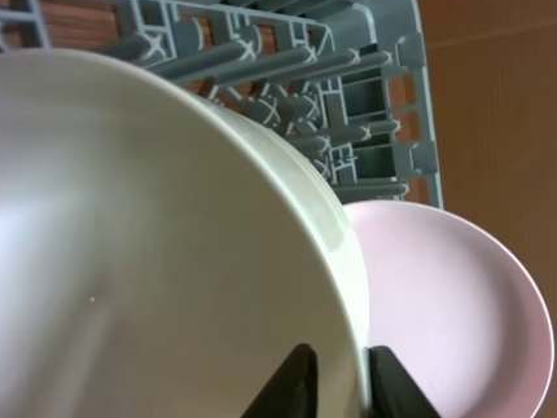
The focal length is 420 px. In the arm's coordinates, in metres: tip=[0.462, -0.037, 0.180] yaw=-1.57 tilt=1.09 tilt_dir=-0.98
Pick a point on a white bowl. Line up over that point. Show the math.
White bowl: pixel (145, 260)
Spot straight below the gripper: (147, 332)
Offset right in the image ≈ -0.002 m
Offset up in the image ≈ 0.023 m
Image right, in the arm's axes = (cos(yaw), sin(yaw)) = (cos(-1.57), sin(-1.57)) = (0.001, -1.000)
Image up, in the arm's axes = (-sin(yaw), cos(yaw)) = (1.000, 0.001)
Move = offset right · image right + offset up · image up = -0.002 · (0.001, -1.000) + 0.023 · (1.000, 0.001) = (0.023, 0.002) m
Goal = tip + move = (0.462, -0.037) + (0.023, 0.002) = (0.485, -0.035) m
Distance to move = √(0.023² + 0.002²) = 0.023 m
Lined up already (within 0.02 m)? 0.023 ≥ 0.02, so no
